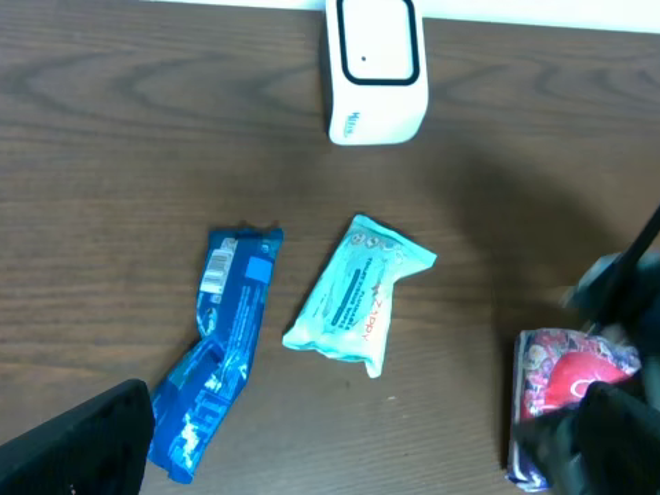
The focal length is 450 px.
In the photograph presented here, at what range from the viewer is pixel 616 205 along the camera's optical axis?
0.471 meters

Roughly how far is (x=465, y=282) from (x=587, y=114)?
0.278 meters

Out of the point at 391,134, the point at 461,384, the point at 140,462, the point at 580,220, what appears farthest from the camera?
the point at 580,220

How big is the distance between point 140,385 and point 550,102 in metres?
0.541

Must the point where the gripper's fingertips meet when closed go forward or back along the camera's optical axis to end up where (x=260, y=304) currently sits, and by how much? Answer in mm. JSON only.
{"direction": "forward", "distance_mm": 252}

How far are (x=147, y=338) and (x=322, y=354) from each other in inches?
5.31

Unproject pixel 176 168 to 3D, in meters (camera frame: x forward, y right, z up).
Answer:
(0.399, -0.133, 0.069)

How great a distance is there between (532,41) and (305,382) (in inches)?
18.91

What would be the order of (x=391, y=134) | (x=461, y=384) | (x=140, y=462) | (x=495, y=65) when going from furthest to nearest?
(x=495, y=65) → (x=391, y=134) → (x=461, y=384) → (x=140, y=462)

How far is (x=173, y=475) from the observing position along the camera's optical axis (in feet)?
1.011

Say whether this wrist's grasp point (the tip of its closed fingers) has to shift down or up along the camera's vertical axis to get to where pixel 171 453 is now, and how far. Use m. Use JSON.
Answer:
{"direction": "down", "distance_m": 0.104}

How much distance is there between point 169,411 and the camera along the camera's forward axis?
310 millimetres

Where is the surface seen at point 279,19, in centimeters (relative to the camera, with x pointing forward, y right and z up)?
(47.1, -5.2, 23.8)

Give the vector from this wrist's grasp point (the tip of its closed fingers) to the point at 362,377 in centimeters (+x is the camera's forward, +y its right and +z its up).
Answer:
(27.2, 2.1, -7.3)

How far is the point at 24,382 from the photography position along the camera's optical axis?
1.077ft

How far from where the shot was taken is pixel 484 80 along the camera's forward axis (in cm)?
49.3

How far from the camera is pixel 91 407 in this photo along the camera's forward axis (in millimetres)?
81

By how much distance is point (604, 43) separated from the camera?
55.3 cm

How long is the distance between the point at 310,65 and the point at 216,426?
0.347 meters

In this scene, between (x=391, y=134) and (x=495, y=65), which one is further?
(x=495, y=65)

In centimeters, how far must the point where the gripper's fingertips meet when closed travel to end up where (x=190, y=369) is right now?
25.1

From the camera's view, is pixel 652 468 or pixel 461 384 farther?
pixel 461 384

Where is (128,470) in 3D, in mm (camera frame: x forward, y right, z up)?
(90, -39, -44)

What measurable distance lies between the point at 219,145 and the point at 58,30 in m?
0.181

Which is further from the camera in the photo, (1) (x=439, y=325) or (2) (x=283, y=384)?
(1) (x=439, y=325)

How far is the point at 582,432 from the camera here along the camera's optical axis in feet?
0.296

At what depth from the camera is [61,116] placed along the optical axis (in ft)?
1.301
